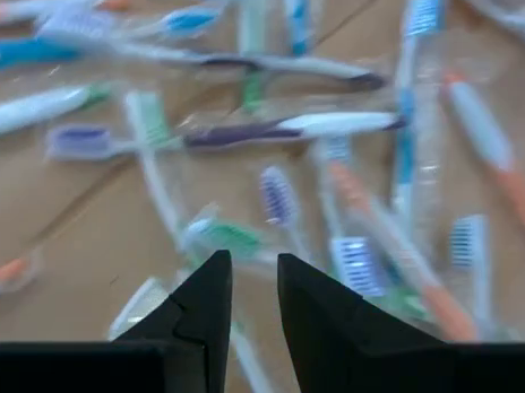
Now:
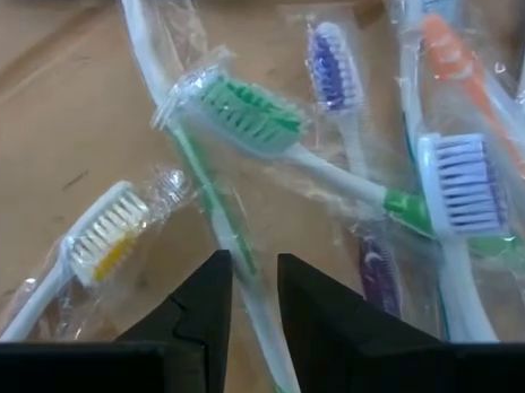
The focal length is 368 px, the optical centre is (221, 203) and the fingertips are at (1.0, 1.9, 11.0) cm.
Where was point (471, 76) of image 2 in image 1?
[360, 196]
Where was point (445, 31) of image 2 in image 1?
[342, 168]
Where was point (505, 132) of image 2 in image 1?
[385, 231]
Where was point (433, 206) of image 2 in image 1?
[343, 279]
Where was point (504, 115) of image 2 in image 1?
[382, 219]
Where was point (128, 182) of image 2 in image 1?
[156, 277]
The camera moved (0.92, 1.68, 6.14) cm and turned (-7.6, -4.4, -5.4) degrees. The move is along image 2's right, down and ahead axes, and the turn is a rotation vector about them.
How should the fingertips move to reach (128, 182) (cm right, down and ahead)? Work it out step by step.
In image 1: (156, 277)
Lens distortion: small
Corrected for the turn = (156, 277) rotated by (7.6, 4.4, 5.4) degrees = (181, 222)
Disparity in x = 181 - 128 = 53 px
Pixels from centre = 181 - 221 = -40 px
Depth = (focal length * move right - pixels from centre * move ahead) / disparity = (368 * 0.92 - (-40) * 6.14) / 53 = (338.56 - (-245.6)) / 53 = 584.16 / 53 = 11.0 cm
Right of the camera = (x - centre x) * depth / focal length = (128 - 221) * 11.0 / 368 = -2.8 cm
Down from the camera = (y - centre y) * depth / focal length = (182 - 203) * 11.0 / 368 = -0.6 cm
Offset = (right, down, depth) - fingertips = (-2.8, -0.6, 11.0) - (1.0, 1.9, 11.0) = (-3.8, -2.5, 0.0) cm
Between the fingers? no
